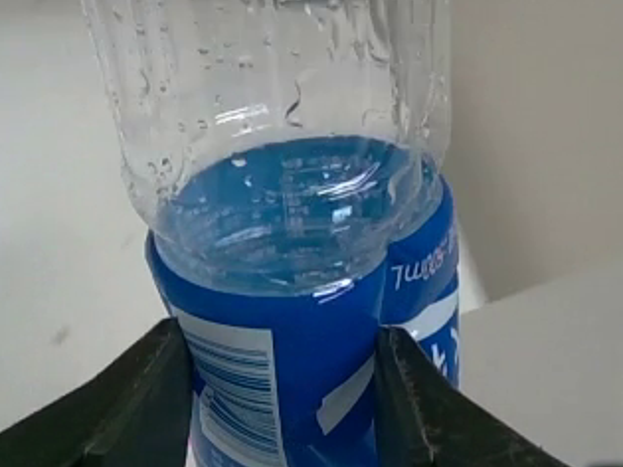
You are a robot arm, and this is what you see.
Out of point (x=451, y=307) and point (x=99, y=458), closest to the camera is point (x=99, y=458).
Measured in 3D, the distance from point (x=485, y=163) to point (x=578, y=12) is 16.0cm.
As the crow flies, point (x=8, y=74) to point (x=202, y=88) is 31.8cm.
